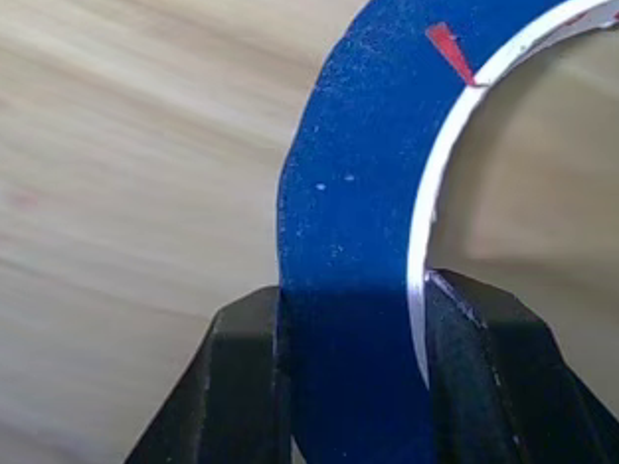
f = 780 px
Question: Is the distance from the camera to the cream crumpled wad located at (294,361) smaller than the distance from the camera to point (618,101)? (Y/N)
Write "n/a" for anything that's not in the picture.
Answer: n/a

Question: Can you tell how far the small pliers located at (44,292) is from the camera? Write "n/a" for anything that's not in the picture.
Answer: n/a

